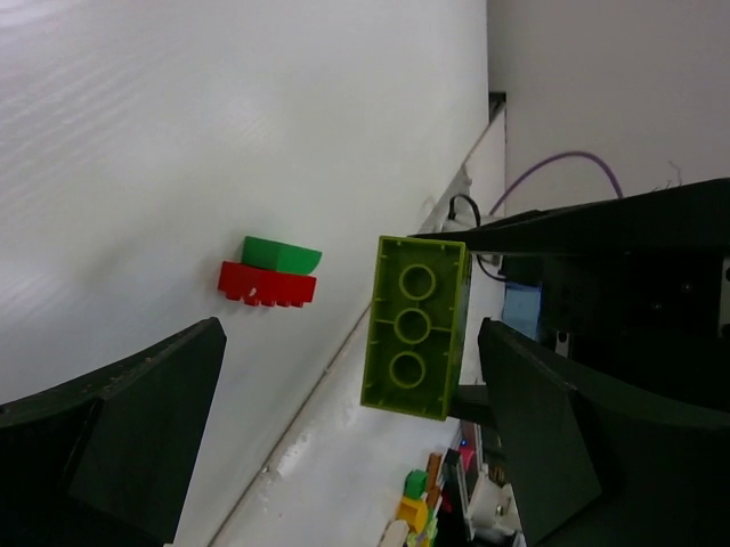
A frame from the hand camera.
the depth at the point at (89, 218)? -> 20.8 cm
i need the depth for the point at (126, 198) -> 22.2 cm
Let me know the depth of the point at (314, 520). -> 44.2 cm
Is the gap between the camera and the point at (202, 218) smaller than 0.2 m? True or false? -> False
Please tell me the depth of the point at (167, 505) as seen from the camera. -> 10.9 cm
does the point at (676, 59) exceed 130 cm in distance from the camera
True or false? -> False
